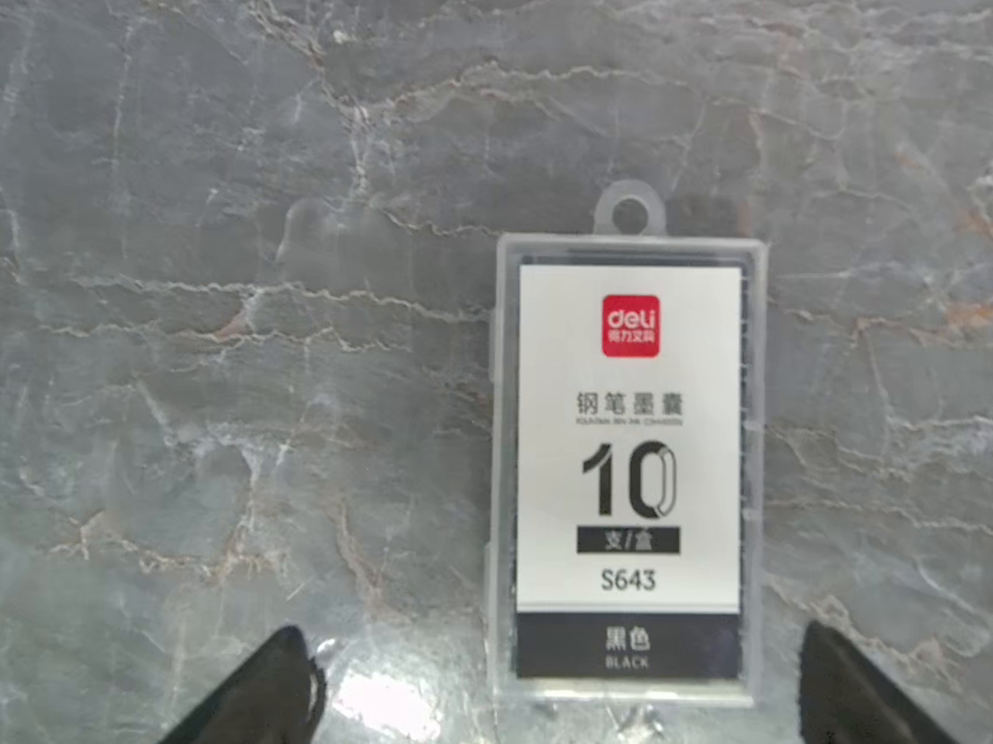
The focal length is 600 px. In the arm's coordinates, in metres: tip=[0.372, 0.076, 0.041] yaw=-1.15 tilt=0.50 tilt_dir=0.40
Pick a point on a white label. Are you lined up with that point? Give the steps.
White label: pixel (626, 461)
Where the gripper would land: (552, 582)
Error right in the picture ≈ 0.016 m
Error up in the picture ≈ 0.023 m
Picture right, in the arm's axes = (cos(yaw), sin(yaw)) = (cos(-1.15), sin(-1.15)) = (0.408, -0.913)
Picture up, in the arm's axes = (-sin(yaw), cos(yaw)) = (0.913, 0.408)
Move = error right × picture right + error up × picture up = 0.016 × (0.408, -0.913) + 0.023 × (0.913, 0.408) = (0.028, -0.005) m
Goal = tip + move = (0.372, 0.076) + (0.028, -0.005) = (0.400, 0.071) m
Distance to move = √(0.028² + (-0.005)²) = 0.028 m
Lined up (within 0.02 m)? 0.028 ≥ 0.02, so no
